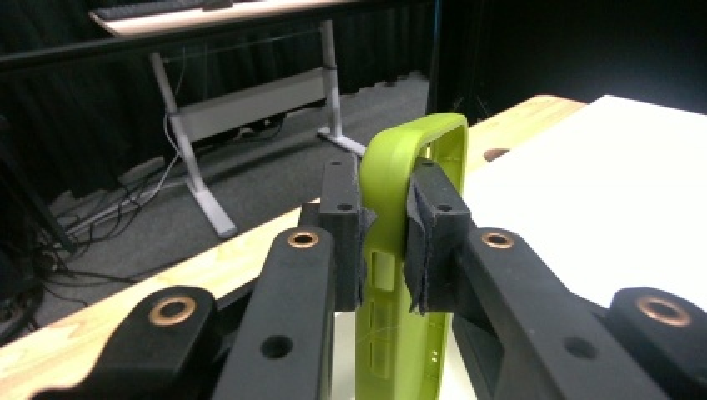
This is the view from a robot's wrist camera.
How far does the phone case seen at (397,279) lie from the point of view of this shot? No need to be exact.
Roughly 0.10m.
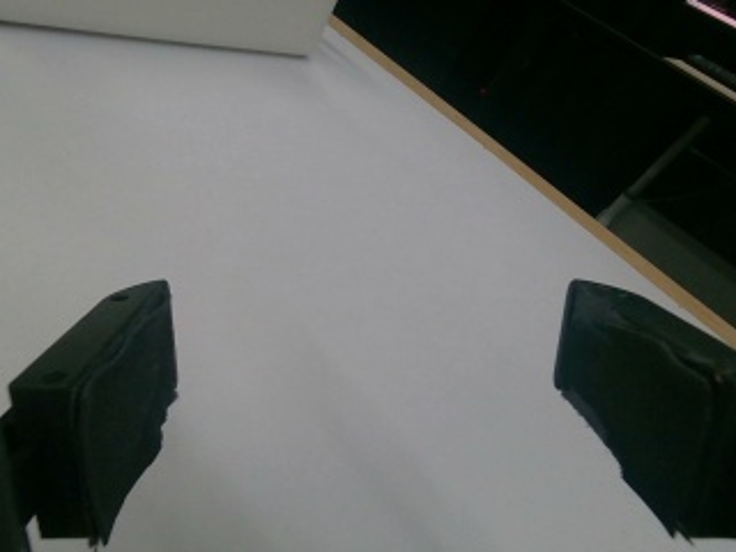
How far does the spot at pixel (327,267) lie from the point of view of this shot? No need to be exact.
Roughly 0.24m.
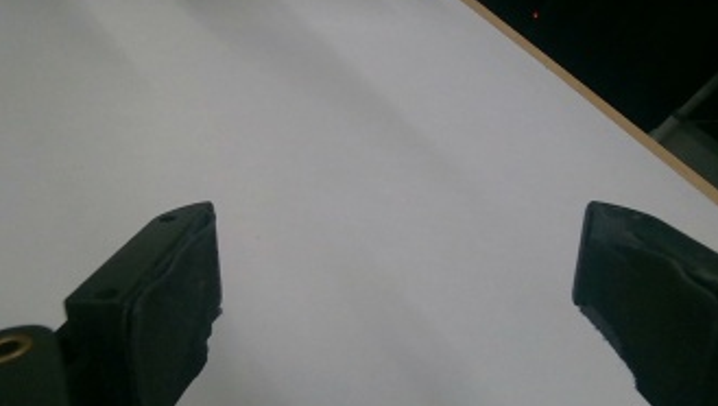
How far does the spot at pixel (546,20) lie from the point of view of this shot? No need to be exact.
Roughly 1.50m.
